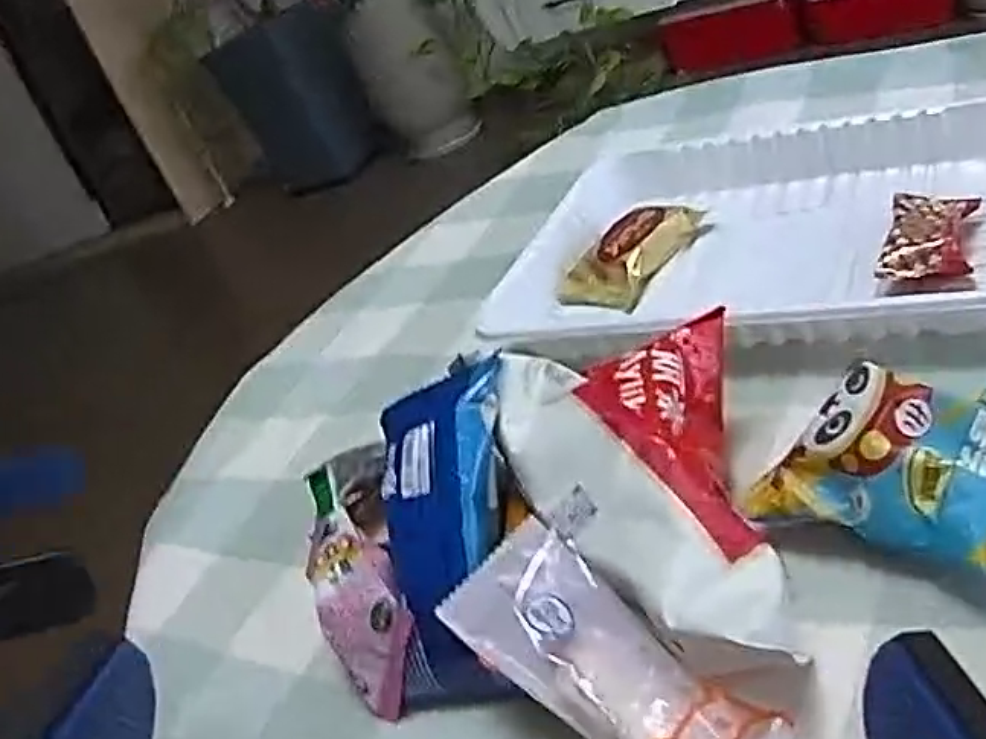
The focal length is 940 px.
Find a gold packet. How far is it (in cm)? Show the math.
Position in the image: (631, 250)
Edge pixels: (580, 306), (682, 204)
Size in pixels = √((682 − 580)² + (306 − 204)²) = 144 px
Actual size ≈ 8.0 cm
Depth = focal length × actual size ÷ size in pixels = 940 × 8.0 ÷ 144 = 52.2 cm
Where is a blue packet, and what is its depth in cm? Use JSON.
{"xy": [432, 497], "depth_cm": 30.9}
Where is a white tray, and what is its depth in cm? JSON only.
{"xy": [806, 156], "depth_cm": 50.5}
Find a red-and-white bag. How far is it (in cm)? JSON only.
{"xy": [653, 482], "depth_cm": 27.7}
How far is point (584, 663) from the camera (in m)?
0.260
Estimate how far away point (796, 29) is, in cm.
205.9
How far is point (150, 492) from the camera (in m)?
1.715
